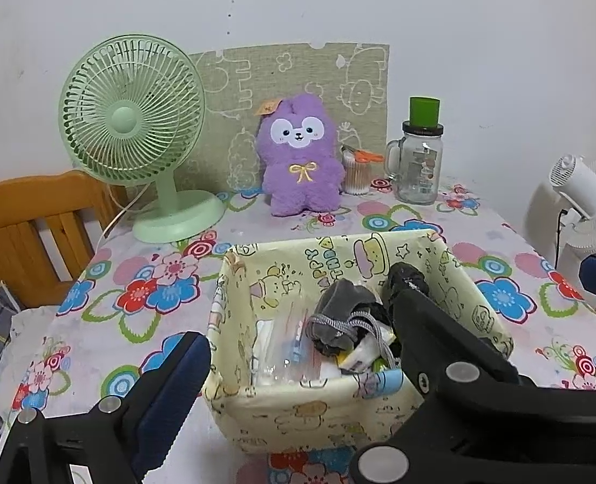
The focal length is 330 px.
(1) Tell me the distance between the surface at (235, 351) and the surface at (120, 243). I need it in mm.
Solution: 399 mm
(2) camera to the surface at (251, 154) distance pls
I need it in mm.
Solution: 643 mm
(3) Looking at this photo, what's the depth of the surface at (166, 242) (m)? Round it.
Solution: 0.51 m
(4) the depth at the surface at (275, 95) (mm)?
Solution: 587 mm
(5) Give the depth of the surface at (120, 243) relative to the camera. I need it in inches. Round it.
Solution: 21 in
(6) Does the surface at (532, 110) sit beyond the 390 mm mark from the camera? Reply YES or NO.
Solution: YES
